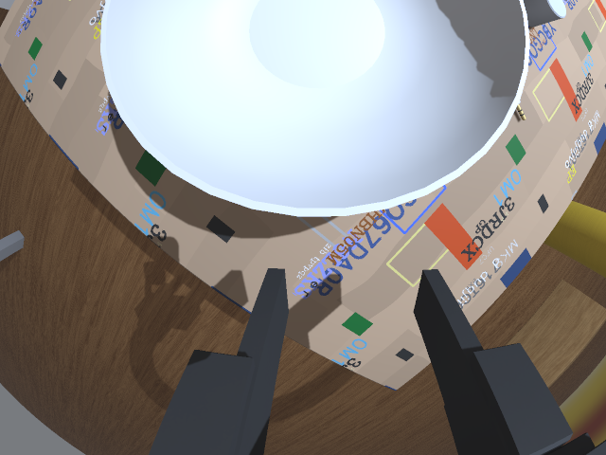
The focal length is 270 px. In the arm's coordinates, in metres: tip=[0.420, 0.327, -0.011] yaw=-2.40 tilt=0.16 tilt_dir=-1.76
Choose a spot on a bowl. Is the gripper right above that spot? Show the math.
Bowl: pixel (315, 94)
Where the gripper would land: (335, 244)
Error right in the picture ≈ -0.013 m
Error up in the picture ≈ 0.088 m
Picture right, in the arm's axes = (cos(yaw), sin(yaw)) = (cos(-2.40), sin(-2.40)) = (-0.737, -0.675)
Picture up, in the arm's axes = (-sin(yaw), cos(yaw)) = (0.675, -0.737)
Move = error right × picture right + error up × picture up = -0.013 × (-0.737, -0.675) + 0.088 × (0.675, -0.737) = (0.069, -0.056) m
New position = tip + move = (0.420, 0.327) + (0.069, -0.056) = (0.489, 0.271) m
Distance to move = √(0.069² + (-0.056)²) = 0.089 m
Lined up (within 0.02 m)? 0.089 ≥ 0.02, so no
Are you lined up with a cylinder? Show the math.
Cylinder: pixel (543, 11)
Where the gripper would land: (335, 244)
Error right in the picture ≈ 0.141 m
Error up in the picture ≈ 0.176 m
Picture right, in the arm's axes = (cos(yaw), sin(yaw)) = (cos(-2.40), sin(-2.40)) = (-0.737, -0.675)
Picture up, in the arm's axes = (-sin(yaw), cos(yaw)) = (0.675, -0.737)
Move = error right × picture right + error up × picture up = 0.141 × (-0.737, -0.675) + 0.176 × (0.675, -0.737) = (0.015, -0.225) m
New position = tip + move = (0.420, 0.327) + (0.015, -0.225) = (0.435, 0.102) m
Distance to move = √(0.015² + (-0.225)²) = 0.225 m
Lined up (within 0.02 m)? 0.225 ≥ 0.02, so no
